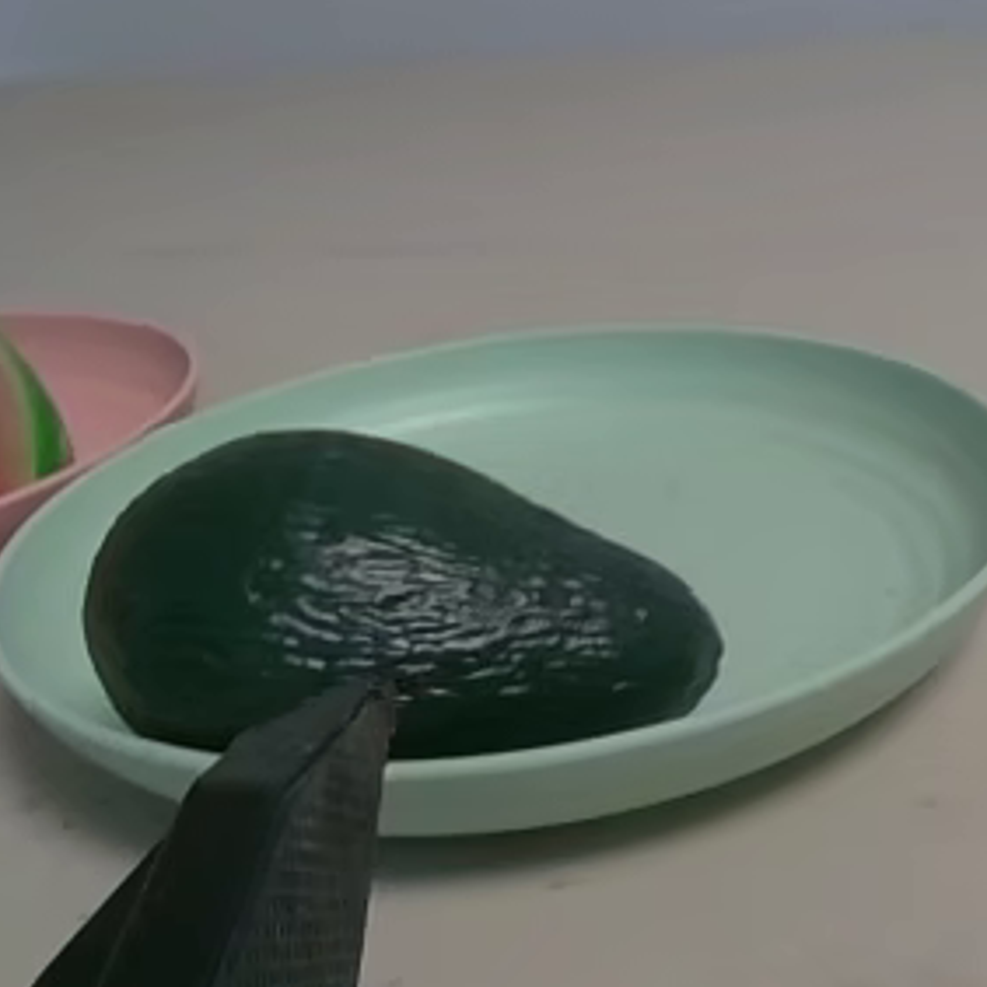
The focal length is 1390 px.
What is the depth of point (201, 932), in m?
0.088
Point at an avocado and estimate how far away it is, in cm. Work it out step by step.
Position in the image: (302, 561)
Edges: (89, 580), (705, 611)
Apparent size = √((705 - 89)² + (611 - 580)²) = 617 px
True size ≈ 9.7 cm
Depth = focal length · true size / apparent size = 1390 · 9.7 / 617 = 21.9 cm
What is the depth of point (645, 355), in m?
0.353
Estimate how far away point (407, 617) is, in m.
0.207
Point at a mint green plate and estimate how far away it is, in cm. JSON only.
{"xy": [831, 491], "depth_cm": 30.7}
